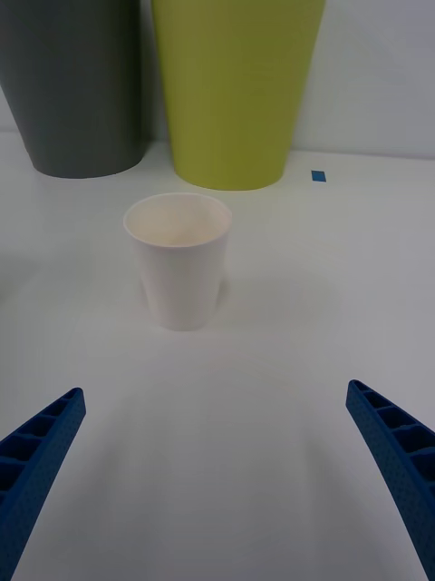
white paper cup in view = Yes
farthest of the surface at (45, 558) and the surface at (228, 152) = The surface at (228, 152)
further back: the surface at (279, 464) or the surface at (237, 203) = The surface at (237, 203)
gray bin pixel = (77, 100)
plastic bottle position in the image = No plastic bottle in this image
